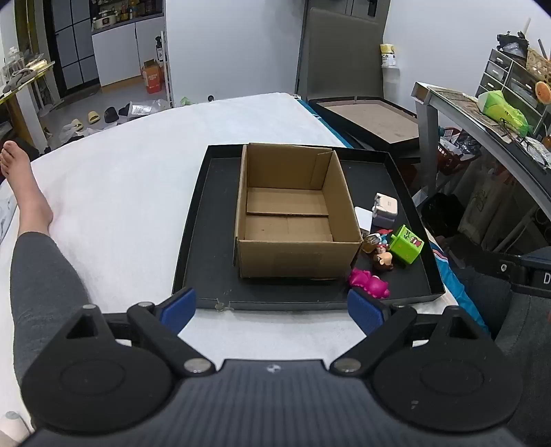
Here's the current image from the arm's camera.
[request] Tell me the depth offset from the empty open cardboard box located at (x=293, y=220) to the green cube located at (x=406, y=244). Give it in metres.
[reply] -0.057
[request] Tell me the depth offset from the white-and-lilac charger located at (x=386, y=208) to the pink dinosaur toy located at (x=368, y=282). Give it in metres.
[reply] -0.072
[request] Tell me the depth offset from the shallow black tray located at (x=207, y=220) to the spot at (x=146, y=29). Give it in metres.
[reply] 1.303
